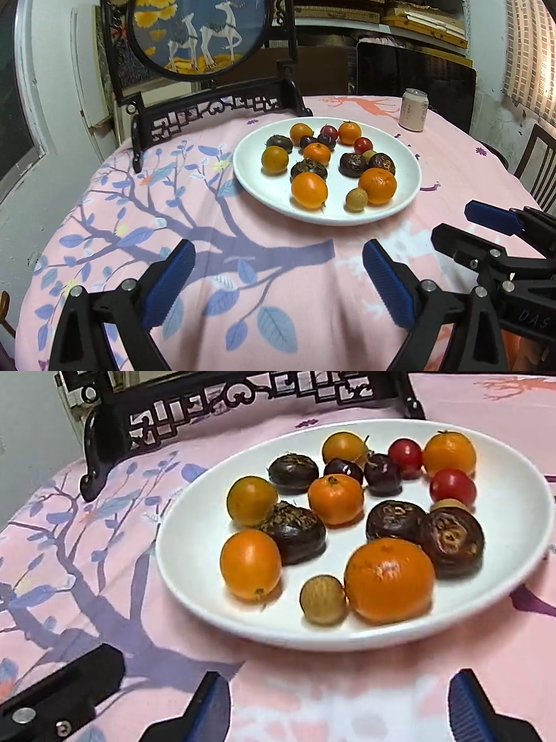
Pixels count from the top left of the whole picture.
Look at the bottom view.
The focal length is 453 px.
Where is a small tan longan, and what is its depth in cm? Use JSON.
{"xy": [322, 599], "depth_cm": 22.2}
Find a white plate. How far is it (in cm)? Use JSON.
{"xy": [525, 520], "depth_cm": 26.3}
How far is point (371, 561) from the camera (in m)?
0.22
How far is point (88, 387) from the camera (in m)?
0.46
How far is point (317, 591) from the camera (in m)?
0.22
